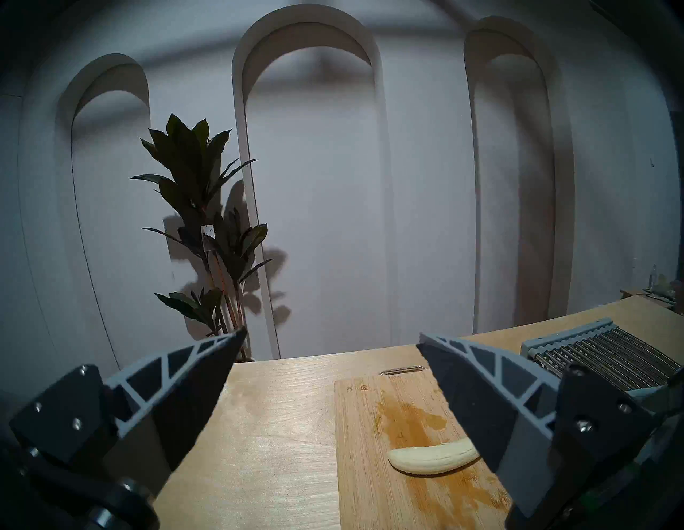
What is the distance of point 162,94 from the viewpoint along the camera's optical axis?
121.6 centimetres

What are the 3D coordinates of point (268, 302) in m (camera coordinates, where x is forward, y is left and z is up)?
(1.609, 0.418, -0.247)

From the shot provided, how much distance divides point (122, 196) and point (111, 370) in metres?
1.31

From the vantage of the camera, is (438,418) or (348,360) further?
(348,360)

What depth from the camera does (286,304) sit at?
5.649ft

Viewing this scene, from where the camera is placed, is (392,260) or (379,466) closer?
(379,466)

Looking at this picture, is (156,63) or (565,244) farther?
(565,244)

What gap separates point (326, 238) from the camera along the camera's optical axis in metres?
1.64

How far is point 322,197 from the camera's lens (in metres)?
1.59

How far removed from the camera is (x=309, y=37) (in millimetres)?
1375

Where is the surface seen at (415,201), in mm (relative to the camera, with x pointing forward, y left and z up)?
(1436, -452, 347)

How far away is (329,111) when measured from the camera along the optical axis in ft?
4.86

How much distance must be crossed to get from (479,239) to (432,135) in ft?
2.57

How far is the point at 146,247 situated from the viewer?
155.1 centimetres

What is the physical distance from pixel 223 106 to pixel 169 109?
0.31m

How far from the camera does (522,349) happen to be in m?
0.36

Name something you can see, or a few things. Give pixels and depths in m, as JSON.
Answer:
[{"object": "whole peeled banana", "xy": [433, 459], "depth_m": 0.257}, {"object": "stained bamboo cutting board", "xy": [362, 425], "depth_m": 0.349}]

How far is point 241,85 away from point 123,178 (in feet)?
3.10
